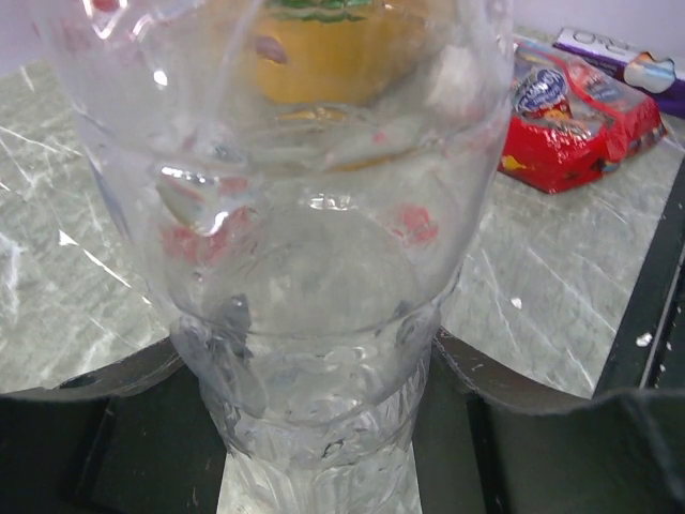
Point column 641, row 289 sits 34.0 centimeters from the camera.
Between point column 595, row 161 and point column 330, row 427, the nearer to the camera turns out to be point column 330, row 427.
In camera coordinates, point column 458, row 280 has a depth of 33.9 centimeters.
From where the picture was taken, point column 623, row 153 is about 37.1 centimeters away.
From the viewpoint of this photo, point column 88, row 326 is 31.7 centimeters away.
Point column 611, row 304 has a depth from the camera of 33.0 centimeters.
